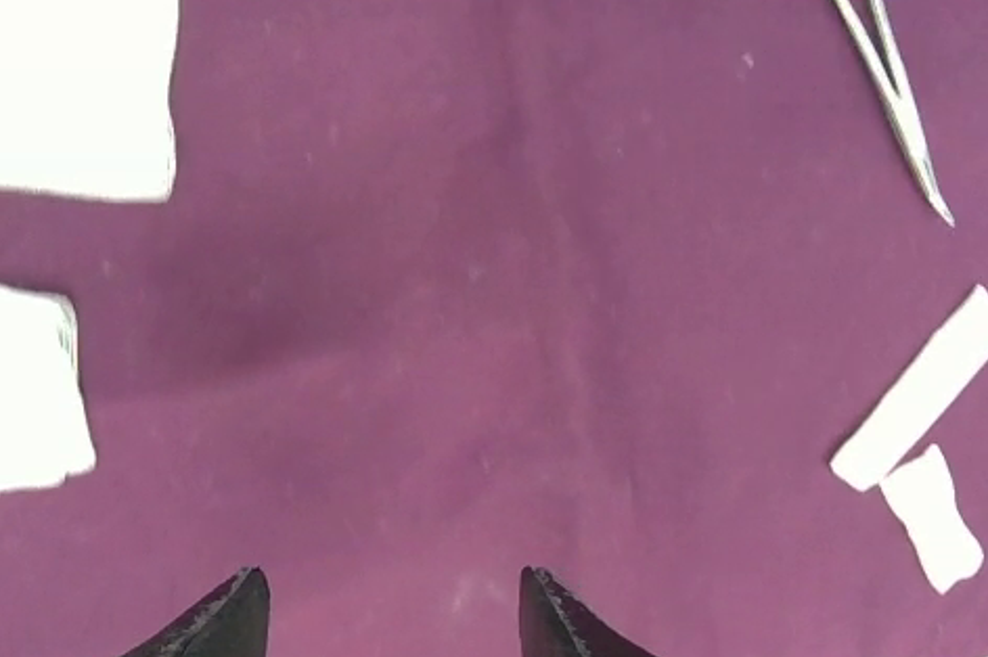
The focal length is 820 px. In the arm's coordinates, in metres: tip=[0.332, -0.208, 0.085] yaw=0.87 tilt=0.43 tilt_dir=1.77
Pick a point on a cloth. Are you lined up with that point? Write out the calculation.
Cloth: at (545, 250)
Going straight down, the gripper lands at: (332, 415)
Offset right in the image ≈ 0.055 m
Offset up in the image ≈ 0.039 m
Image right, in the arm's axes = (cos(yaw), sin(yaw)) = (cos(0.87), sin(0.87)) = (0.645, 0.764)
Image up, in the arm's axes = (-sin(yaw), cos(yaw)) = (-0.764, 0.645)
Move = offset right × image right + offset up × image up = 0.055 × (0.645, 0.764) + 0.039 × (-0.764, 0.645) = (0.006, 0.067) m
Goal = tip + move = (0.332, -0.208) + (0.006, 0.067) = (0.338, -0.141) m
Length of the move = √(0.006² + 0.067²) = 0.067 m
Lined up (within 0.02 m)? 0.067 ≥ 0.02, so no
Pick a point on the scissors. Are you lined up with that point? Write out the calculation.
Scissors: at (884, 65)
Going straight down, the gripper lands at: (332, 415)
Offset right in the image ≈ 0.142 m
Offset up in the image ≈ 0.079 m
Image right, in the arm's axes = (cos(yaw), sin(yaw)) = (cos(0.87), sin(0.87)) = (0.645, 0.764)
Image up, in the arm's axes = (-sin(yaw), cos(yaw)) = (-0.764, 0.645)
Move = offset right × image right + offset up × image up = 0.142 × (0.645, 0.764) + 0.079 × (-0.764, 0.645) = (0.031, 0.159) m
Goal = tip + move = (0.332, -0.208) + (0.031, 0.159) = (0.363, -0.049) m
Length of the move = √(0.031² + 0.159²) = 0.162 m
Lined up (within 0.02 m)? 0.162 ≥ 0.02, so no
